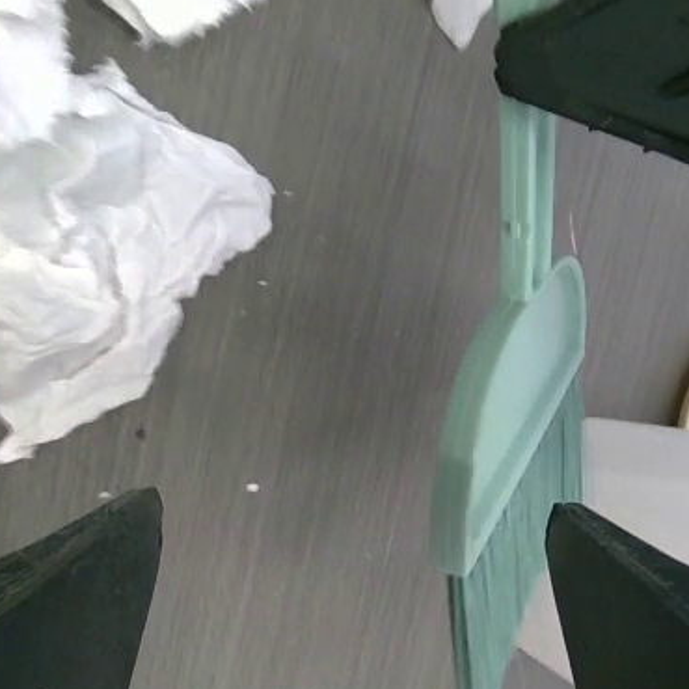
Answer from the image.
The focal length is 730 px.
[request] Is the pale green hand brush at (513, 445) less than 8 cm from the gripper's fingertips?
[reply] Yes.
